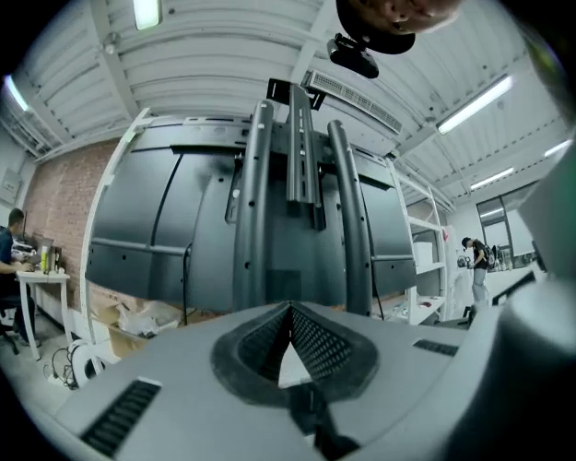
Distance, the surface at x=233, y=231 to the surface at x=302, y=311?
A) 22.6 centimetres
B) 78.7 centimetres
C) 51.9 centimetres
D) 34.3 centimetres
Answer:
A
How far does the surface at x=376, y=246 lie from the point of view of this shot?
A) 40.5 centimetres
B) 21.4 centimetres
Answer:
A
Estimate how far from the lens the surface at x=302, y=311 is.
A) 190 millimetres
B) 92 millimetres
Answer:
B
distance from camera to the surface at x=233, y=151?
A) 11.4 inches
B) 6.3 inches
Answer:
A
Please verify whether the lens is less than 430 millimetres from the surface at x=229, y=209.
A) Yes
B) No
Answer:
A
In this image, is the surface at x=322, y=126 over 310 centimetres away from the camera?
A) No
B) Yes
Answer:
A
